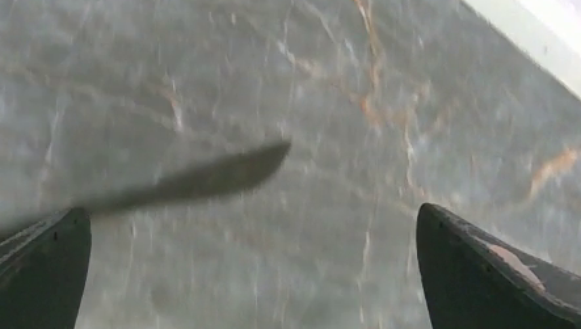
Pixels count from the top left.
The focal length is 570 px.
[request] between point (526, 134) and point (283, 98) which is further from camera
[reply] point (526, 134)
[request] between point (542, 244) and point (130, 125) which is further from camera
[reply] point (542, 244)
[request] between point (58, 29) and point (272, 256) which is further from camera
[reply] point (272, 256)
